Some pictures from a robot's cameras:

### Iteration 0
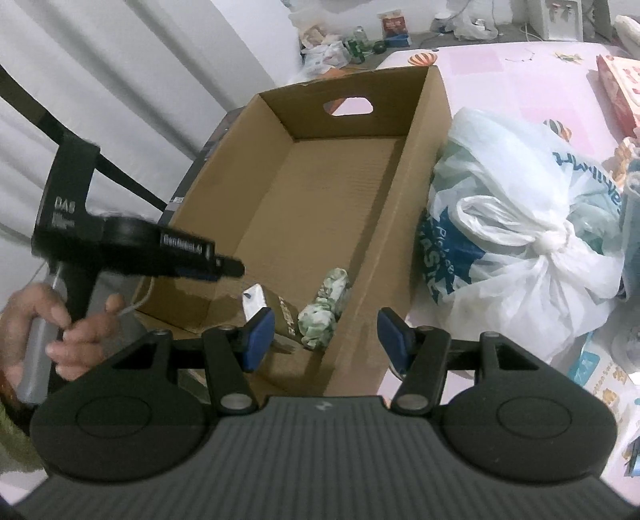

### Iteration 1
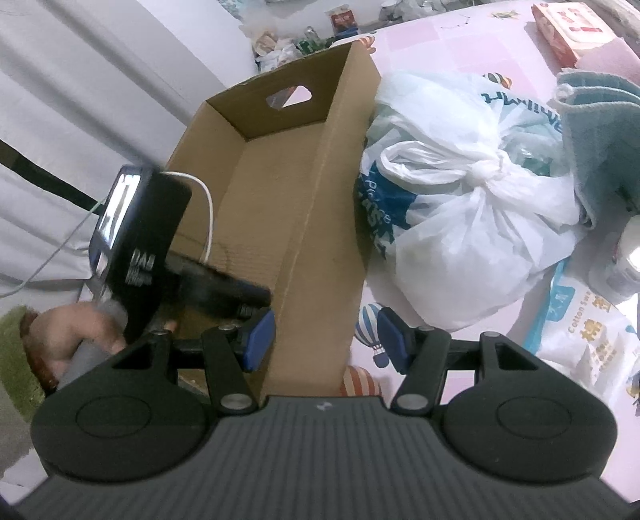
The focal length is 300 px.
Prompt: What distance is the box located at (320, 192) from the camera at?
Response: 220 millimeters.

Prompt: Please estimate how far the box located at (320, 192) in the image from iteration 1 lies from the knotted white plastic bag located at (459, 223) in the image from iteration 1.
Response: That's roughly 103 millimeters.

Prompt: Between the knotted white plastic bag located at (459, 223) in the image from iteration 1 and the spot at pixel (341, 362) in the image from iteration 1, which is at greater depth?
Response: The spot at pixel (341, 362) in the image from iteration 1 is the farther one.

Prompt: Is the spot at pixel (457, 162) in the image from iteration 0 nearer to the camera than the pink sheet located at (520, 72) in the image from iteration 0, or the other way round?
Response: That's the spot at pixel (457, 162) in the image from iteration 0.

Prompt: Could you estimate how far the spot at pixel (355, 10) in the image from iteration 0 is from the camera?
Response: I'd say 1308 millimeters.

